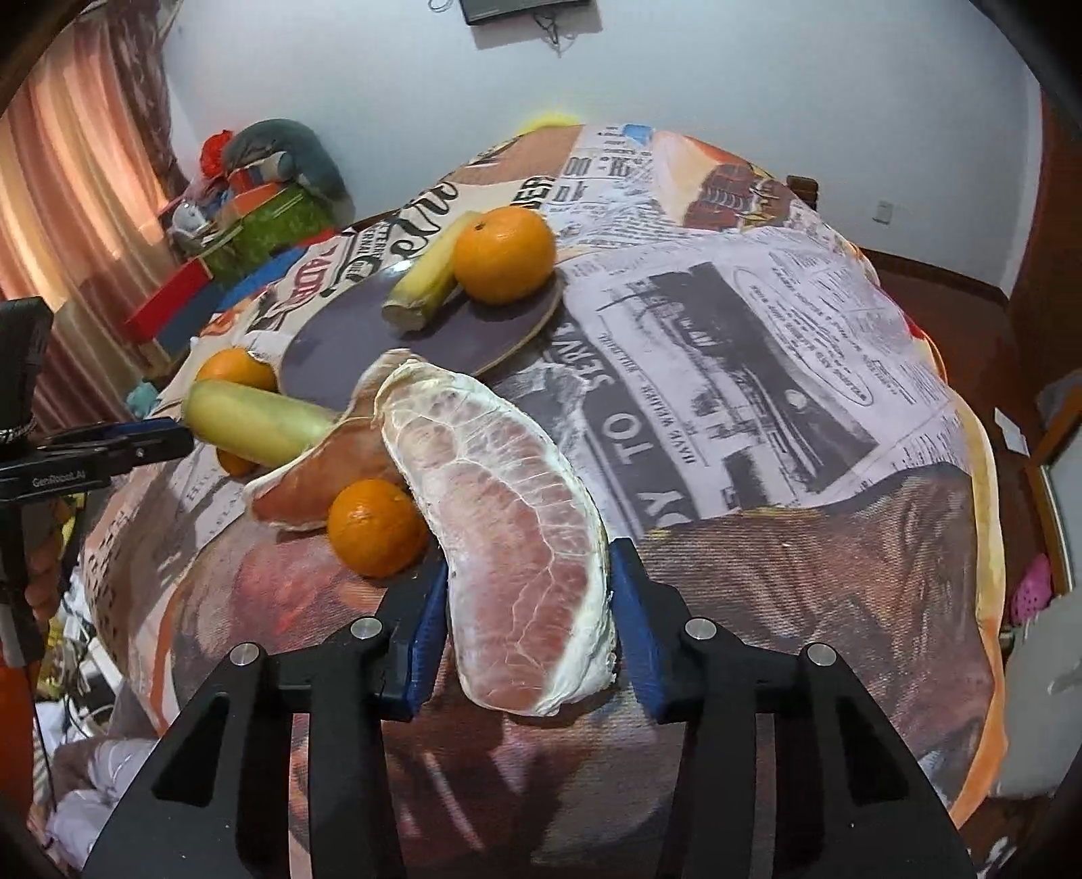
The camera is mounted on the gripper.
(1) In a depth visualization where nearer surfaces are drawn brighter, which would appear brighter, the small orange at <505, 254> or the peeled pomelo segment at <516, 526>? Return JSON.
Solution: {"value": "the peeled pomelo segment"}
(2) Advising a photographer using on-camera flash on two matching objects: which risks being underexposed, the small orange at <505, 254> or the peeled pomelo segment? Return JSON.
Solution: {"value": "the small orange"}
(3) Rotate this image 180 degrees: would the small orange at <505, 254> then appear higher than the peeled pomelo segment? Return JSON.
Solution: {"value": "no"}
